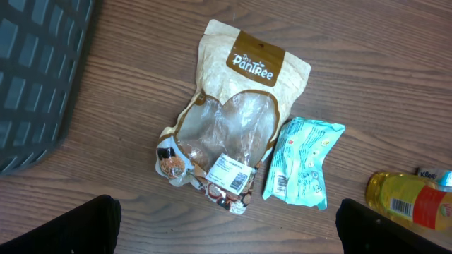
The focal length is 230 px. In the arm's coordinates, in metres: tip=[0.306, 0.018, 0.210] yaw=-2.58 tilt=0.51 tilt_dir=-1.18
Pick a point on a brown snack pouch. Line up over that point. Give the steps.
Brown snack pouch: pixel (247, 106)
Where the gripper would land: (210, 162)
Offset right in the picture: about 0.045 m
Offset up in the picture: about 0.069 m
Picture right, in the arm's axes = (cos(yaw), sin(yaw)) = (cos(-2.58), sin(-2.58)) = (-0.846, -0.533)
Picture up, in the arm's axes = (-sin(yaw), cos(yaw)) = (0.533, -0.846)
Move = offset right * picture right + offset up * picture up = 0.045 * (-0.846, -0.533) + 0.069 * (0.533, -0.846) = (-0.001, -0.082) m
Goal = tip + move = (0.306, 0.018) + (-0.001, -0.082) = (0.305, -0.064) m
Distance to move = sqrt((-0.001)^2 + (-0.082)^2) = 0.082 m
Already lined up (within 0.02 m)? 0.082 >= 0.02, so no
